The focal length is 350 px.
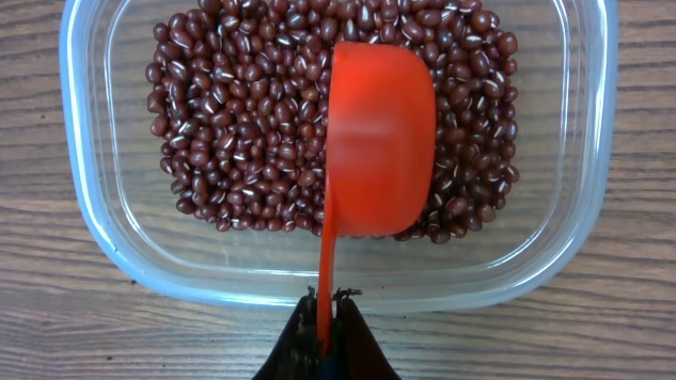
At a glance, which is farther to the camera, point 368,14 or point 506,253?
point 506,253

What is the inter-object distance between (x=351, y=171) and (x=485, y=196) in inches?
2.50

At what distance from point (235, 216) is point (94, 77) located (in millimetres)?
115

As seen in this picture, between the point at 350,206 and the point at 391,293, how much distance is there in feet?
0.322

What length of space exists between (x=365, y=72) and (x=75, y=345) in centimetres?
23.0

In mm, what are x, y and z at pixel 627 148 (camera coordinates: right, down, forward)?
(135, -19, 162)

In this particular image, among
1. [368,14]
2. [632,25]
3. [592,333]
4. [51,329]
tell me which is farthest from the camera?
[51,329]

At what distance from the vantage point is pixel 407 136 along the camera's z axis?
91 mm

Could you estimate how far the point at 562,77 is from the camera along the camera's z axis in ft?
0.524

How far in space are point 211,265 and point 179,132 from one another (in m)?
0.084

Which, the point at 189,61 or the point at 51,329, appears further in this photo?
the point at 51,329

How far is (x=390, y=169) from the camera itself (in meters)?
0.092

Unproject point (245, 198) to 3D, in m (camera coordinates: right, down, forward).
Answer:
(-0.037, 0.003, 0.138)

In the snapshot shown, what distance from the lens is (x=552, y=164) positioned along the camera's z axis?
165mm

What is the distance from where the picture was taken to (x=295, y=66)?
0.424ft

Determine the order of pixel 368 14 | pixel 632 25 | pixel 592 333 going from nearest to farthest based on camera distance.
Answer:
pixel 368 14
pixel 632 25
pixel 592 333

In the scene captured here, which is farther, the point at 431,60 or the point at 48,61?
the point at 48,61

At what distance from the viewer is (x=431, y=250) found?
0.176 metres

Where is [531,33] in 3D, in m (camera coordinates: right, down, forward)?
(0.089, -0.072, 0.158)

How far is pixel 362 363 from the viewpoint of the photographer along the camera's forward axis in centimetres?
6.0

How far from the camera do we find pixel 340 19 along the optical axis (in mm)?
125

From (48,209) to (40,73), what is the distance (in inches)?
2.89

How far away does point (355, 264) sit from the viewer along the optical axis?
0.180m
